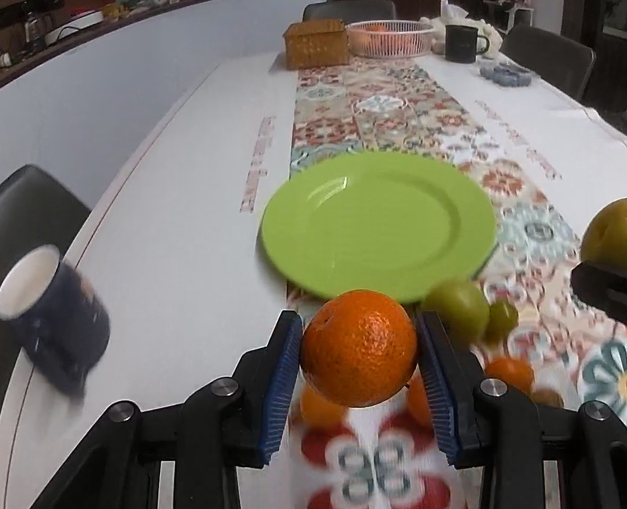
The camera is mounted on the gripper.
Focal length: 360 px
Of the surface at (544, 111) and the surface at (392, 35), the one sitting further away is the surface at (392, 35).
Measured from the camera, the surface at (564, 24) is 123 cm away.
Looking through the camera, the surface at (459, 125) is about 48 cm away.
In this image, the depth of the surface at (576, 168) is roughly 37 cm.
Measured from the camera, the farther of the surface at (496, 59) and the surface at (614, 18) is the surface at (614, 18).
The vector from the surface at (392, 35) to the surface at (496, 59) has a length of 30 cm.
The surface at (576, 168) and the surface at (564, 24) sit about 167 cm from each other.
